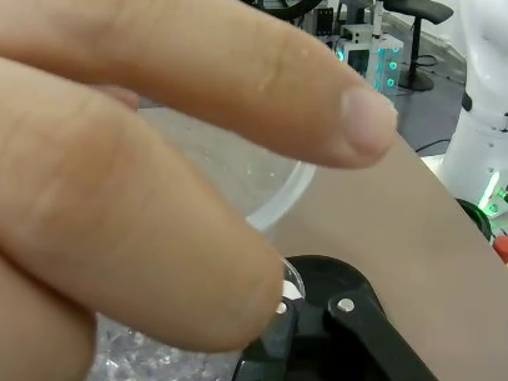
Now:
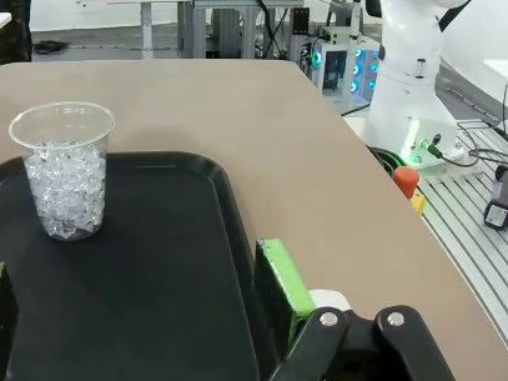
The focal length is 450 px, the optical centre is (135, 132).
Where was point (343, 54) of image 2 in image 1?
[365, 53]
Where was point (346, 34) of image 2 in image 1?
[368, 33]
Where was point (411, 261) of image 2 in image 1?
out of view
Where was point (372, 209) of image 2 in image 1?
[494, 302]
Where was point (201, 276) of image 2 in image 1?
out of view
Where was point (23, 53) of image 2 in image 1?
hidden
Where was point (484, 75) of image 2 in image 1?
hidden
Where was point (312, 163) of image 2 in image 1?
[432, 250]
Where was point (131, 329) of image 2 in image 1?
out of view
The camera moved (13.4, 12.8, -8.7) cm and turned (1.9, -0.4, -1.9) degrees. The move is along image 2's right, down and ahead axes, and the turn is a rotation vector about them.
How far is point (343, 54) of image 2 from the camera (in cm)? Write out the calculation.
In image 1: (365, 53)
Lens distortion: too large to triangulate
Estimated depth ≈ 246.0 cm
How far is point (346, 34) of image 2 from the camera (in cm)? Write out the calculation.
In image 1: (368, 33)
Lens distortion: too large to triangulate
Estimated depth ≈ 252.0 cm
